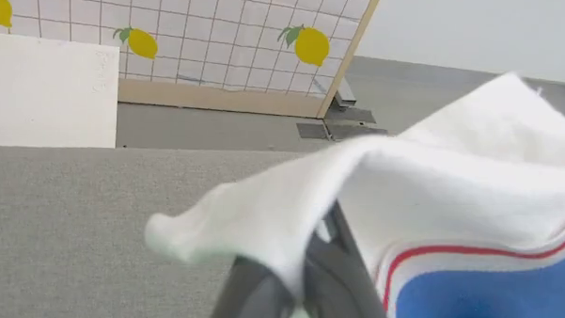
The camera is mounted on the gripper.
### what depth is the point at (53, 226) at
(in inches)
13.7 in

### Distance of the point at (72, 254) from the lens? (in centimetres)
33.5 cm

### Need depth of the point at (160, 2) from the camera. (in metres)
0.810 m

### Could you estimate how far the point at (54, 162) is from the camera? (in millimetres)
396 mm

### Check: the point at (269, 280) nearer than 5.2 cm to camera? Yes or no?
no

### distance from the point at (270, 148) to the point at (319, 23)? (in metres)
0.281 m

